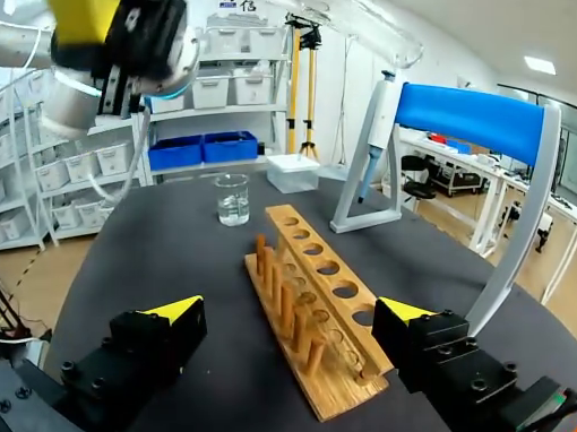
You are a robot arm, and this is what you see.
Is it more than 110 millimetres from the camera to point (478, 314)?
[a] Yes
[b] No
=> [a]
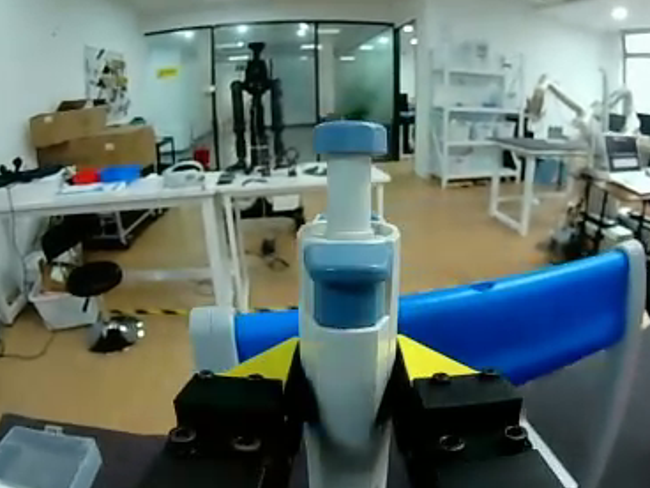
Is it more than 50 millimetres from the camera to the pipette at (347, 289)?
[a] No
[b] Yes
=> [b]
